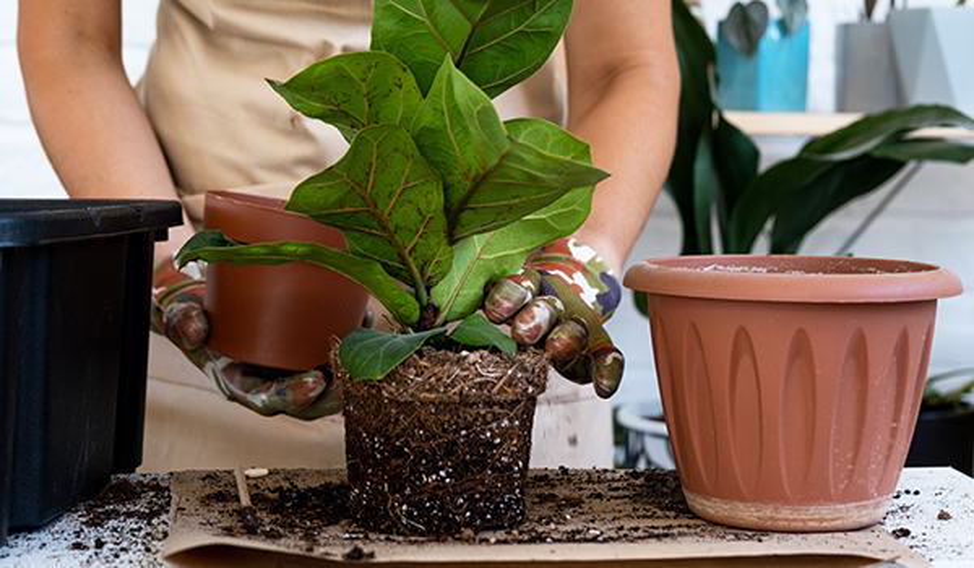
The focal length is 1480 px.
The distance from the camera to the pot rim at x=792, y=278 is 89 centimetres.
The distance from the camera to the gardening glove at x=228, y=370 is 111 centimetres.
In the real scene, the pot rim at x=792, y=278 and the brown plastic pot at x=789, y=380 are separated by 6 centimetres, point to point.
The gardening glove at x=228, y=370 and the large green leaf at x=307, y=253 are 25 centimetres apart.
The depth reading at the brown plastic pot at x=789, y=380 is 90 centimetres.
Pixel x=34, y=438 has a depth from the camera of 90 centimetres.
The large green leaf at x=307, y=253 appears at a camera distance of 89 centimetres.
